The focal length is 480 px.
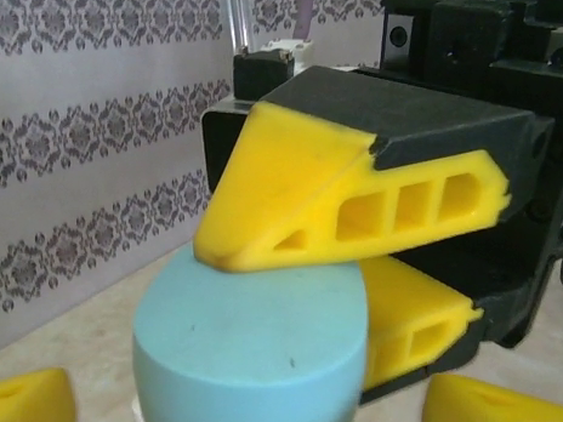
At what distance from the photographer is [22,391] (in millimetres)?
74

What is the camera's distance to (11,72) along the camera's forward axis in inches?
19.46

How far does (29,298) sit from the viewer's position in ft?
1.724

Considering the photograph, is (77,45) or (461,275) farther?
(77,45)

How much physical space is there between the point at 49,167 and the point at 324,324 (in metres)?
0.543

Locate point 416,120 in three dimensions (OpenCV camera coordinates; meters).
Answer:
(0.026, -0.017, 0.094)

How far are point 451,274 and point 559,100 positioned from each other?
0.048m

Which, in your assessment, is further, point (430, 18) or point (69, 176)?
point (69, 176)

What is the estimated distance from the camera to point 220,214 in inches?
3.76

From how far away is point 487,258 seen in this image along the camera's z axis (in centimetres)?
13.6

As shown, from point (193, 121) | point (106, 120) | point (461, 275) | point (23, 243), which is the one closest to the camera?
point (461, 275)

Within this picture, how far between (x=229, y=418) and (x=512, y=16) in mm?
116

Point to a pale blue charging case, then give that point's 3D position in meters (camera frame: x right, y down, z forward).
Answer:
[250,377], at (-0.005, 0.024, 0.069)

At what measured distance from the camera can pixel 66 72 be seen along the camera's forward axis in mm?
552

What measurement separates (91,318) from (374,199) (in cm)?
52.7

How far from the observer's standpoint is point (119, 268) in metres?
0.639

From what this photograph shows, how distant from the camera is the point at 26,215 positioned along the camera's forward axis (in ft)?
1.698

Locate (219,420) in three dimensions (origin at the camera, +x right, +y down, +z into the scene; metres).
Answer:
(-0.009, 0.031, 0.069)
